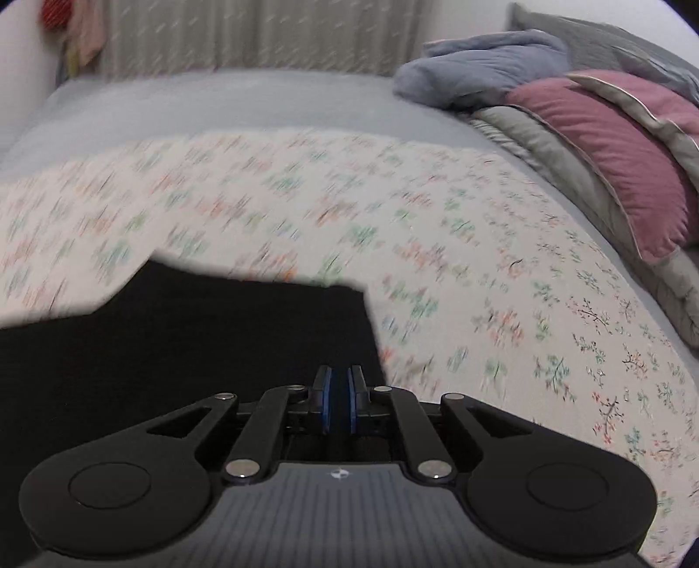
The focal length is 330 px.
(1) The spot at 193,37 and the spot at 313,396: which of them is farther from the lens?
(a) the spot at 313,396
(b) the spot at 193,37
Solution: (b) the spot at 193,37
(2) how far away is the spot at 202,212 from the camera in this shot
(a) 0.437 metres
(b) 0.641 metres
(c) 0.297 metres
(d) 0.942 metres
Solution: (c) 0.297 metres
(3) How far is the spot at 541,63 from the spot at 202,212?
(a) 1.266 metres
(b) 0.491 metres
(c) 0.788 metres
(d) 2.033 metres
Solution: (a) 1.266 metres
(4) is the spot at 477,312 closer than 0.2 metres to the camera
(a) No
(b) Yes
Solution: (a) No
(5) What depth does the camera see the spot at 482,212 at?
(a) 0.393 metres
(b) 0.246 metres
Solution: (a) 0.393 metres
